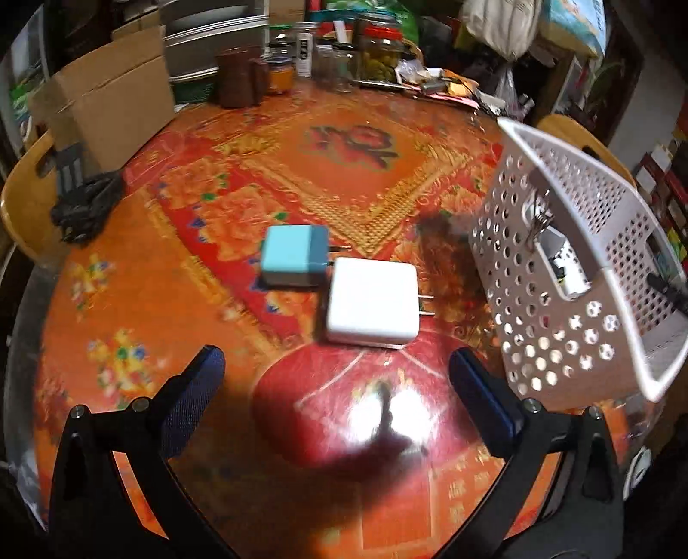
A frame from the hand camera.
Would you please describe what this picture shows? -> A two-fingered gripper reaches toward a blue and a white plug-in charger on a patterned table, with a perforated plastic basket, a cardboard box and jars around them.
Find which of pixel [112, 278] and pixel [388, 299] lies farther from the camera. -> pixel [112, 278]
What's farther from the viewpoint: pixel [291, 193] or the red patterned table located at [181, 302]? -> pixel [291, 193]
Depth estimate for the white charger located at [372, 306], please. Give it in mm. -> about 169 millimetres
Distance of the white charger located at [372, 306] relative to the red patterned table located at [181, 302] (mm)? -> about 160 millimetres
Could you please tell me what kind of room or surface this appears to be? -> A cluttered household table
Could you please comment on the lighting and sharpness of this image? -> Dim surroundings, bright glare, slightly blurry
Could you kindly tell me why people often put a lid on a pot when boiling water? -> A lid keeps the heat in, so the water boils faster and uses less energy.
